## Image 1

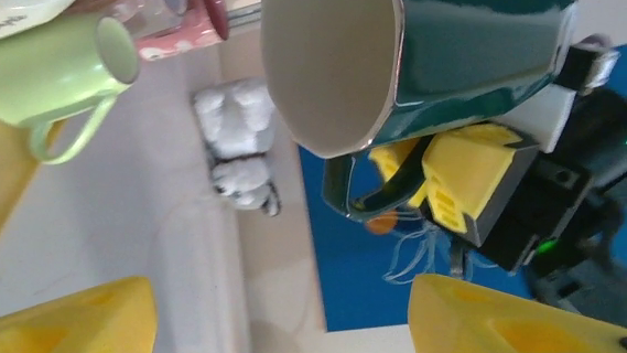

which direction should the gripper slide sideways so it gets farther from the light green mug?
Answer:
Right
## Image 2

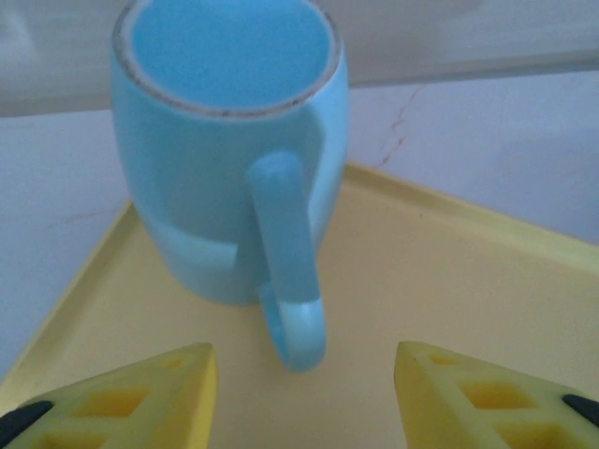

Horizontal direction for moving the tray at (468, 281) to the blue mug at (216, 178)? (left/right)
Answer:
Left
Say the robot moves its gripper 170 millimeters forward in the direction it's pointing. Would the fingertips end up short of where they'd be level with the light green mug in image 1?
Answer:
Yep
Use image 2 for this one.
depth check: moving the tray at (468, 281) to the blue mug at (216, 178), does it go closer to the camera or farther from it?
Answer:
Closer
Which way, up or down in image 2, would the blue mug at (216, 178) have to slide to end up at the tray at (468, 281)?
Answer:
Down
